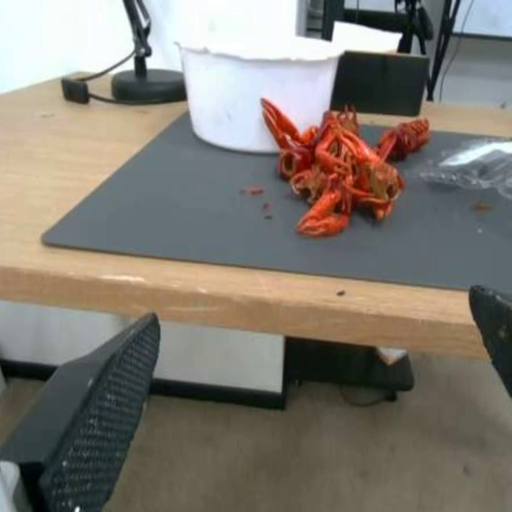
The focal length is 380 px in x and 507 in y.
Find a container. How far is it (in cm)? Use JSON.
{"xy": [231, 73], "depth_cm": 42.0}
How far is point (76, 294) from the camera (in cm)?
26.6
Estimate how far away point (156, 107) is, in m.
0.64
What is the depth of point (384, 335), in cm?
25.1
